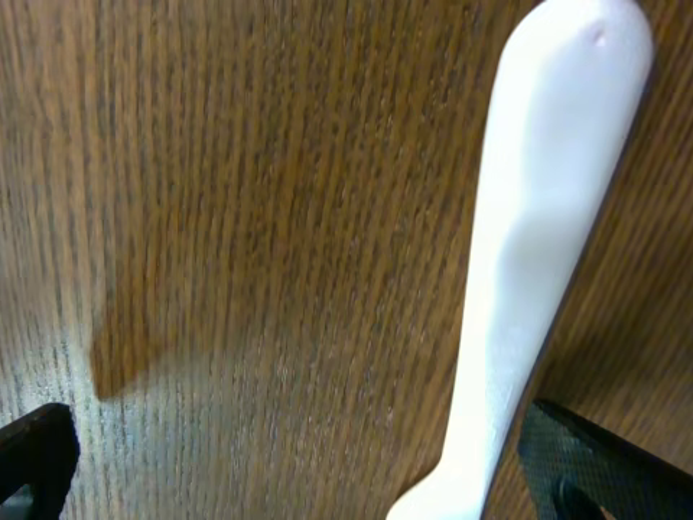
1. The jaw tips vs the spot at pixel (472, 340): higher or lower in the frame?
In the frame, the jaw tips appear lower than the spot at pixel (472, 340).
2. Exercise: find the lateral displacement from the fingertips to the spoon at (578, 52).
Probably 1.6 inches to the right.
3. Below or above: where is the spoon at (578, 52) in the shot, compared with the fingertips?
In the shot, the spoon at (578, 52) is above the fingertips.
